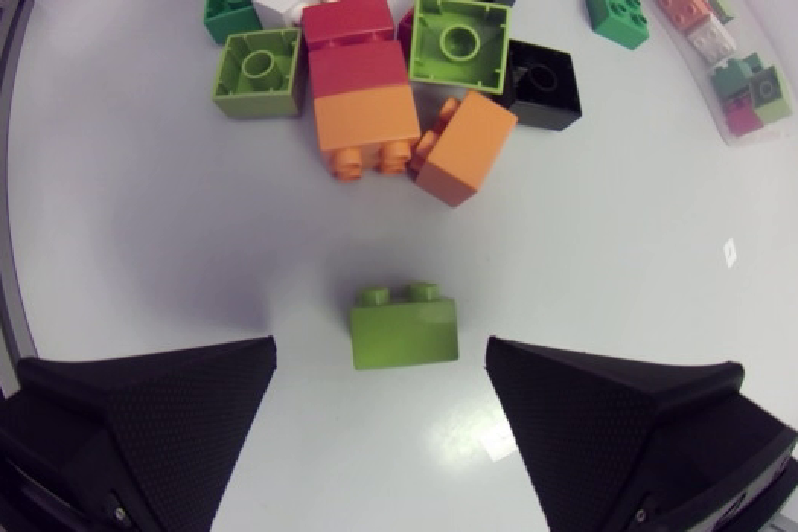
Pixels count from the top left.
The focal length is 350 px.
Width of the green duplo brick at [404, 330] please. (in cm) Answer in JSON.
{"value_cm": 1.9}

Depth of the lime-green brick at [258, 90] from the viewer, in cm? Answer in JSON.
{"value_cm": 11.8}

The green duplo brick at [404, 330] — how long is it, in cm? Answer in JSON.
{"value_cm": 3.0}

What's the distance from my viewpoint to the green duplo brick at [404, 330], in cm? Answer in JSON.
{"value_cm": 9.9}

